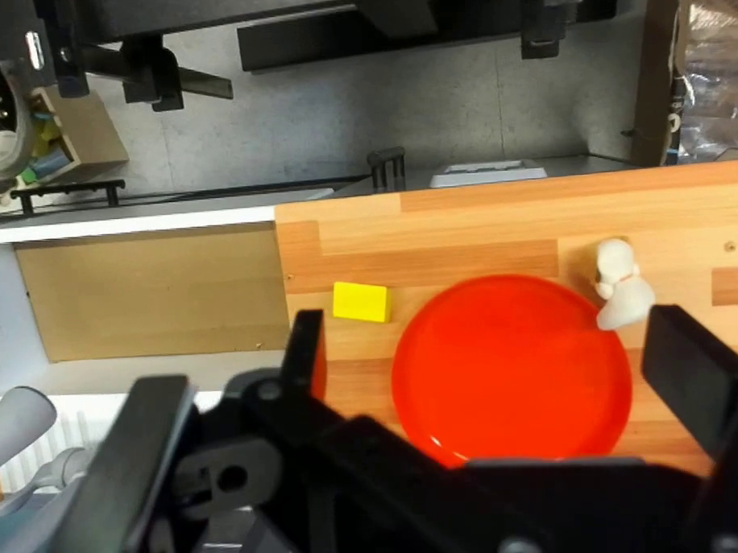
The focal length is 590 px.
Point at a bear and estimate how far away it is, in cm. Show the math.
Location: (625, 296)
Opposite edges: (624, 240), (626, 326)
Apparent size = √((626 - 624)² + (326 - 240)²) = 86 px
Actual size ≈ 6.2 cm
Depth = focal length · actual size / apparent size = 590 · 6.2 / 86 = 42.5 cm
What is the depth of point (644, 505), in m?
0.082
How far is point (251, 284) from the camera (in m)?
0.607
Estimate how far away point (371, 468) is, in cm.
8.3
